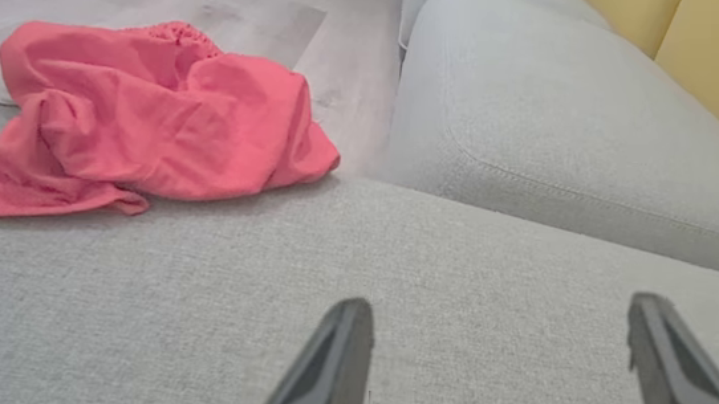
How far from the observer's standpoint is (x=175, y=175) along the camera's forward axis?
1.195 feet

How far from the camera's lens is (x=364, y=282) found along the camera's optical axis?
333 millimetres

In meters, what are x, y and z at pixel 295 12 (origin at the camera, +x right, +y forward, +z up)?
(-0.199, 2.291, 0.624)

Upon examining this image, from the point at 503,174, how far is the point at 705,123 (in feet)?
1.682

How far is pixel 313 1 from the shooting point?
2504mm

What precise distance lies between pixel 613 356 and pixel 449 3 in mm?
1149

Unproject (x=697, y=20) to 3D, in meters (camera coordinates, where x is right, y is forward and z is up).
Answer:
(0.772, 1.413, 0.428)

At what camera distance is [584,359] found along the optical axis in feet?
1.008

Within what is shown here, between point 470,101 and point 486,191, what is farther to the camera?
point 470,101

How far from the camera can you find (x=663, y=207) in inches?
25.91

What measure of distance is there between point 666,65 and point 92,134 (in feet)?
4.879

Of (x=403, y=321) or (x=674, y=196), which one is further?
(x=674, y=196)

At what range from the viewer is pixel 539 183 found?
650 mm

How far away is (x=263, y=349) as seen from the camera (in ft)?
0.907

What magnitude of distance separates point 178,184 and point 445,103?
0.482 m

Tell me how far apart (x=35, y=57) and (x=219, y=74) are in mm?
95

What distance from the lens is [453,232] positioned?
0.417 m

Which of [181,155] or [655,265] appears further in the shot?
[655,265]

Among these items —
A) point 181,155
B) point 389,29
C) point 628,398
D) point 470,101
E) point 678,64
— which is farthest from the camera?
point 389,29

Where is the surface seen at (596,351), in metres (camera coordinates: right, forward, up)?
(0.121, 0.316, -0.077)

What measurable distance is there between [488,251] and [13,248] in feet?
0.799

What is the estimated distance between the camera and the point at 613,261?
433 millimetres

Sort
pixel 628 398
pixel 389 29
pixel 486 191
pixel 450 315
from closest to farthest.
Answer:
pixel 628 398 → pixel 450 315 → pixel 486 191 → pixel 389 29
